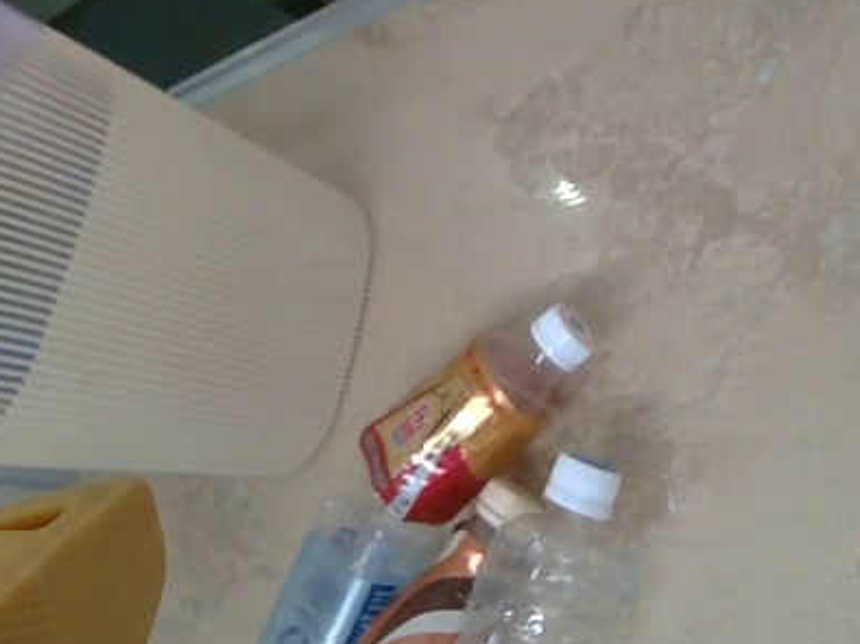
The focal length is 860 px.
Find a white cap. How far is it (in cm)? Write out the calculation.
Position in the image: (581, 487)
Edges: (551, 477), (616, 496)
Size in pixels = √((616 - 551)² + (496 - 477)²) = 68 px
True size ≈ 2.9 cm
Depth = focal length · true size / size in pixels = 860 · 2.9 / 68 = 36.7 cm
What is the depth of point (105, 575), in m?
0.08
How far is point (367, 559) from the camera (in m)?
0.43
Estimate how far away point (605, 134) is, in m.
0.49
